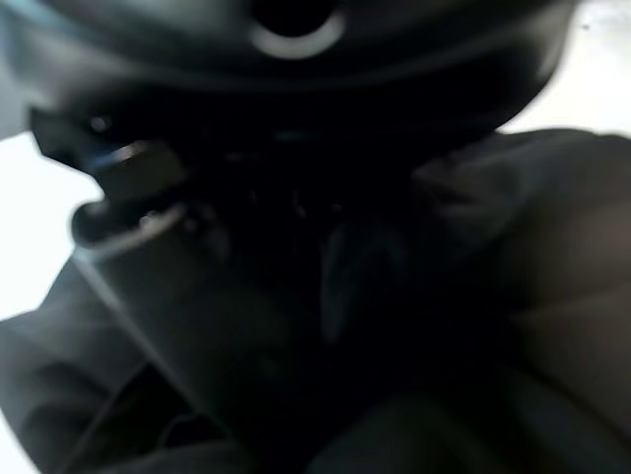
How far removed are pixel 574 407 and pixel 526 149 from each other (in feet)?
0.291

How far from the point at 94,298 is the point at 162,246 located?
9.9 centimetres

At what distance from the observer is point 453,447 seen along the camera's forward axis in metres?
0.081

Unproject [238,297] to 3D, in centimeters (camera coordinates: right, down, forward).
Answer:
(-2.2, 1.4, 8.3)

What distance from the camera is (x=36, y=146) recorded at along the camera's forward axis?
0.075 meters

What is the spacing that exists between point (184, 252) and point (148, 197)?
0.56 inches

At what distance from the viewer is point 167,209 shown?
65 millimetres

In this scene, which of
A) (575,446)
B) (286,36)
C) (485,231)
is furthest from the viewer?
(485,231)

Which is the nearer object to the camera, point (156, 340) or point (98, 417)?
point (156, 340)

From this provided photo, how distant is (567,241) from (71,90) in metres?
0.150

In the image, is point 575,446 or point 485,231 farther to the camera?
point 485,231

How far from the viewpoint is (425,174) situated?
0.110 metres

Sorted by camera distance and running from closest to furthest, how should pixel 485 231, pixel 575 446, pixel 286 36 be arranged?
pixel 286 36 < pixel 575 446 < pixel 485 231

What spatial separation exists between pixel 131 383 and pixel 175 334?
0.162 feet

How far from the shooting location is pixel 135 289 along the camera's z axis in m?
0.075

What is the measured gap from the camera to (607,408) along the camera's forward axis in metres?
0.080

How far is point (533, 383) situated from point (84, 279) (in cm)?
18.6

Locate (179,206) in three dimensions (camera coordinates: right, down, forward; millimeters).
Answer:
(-30, -9, 67)

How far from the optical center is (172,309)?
0.080 meters

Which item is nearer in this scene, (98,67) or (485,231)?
(98,67)

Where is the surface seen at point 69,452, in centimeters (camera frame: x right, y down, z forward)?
(-9.4, 7.8, 11.2)

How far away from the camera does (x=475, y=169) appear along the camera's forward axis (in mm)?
104

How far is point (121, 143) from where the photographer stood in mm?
62
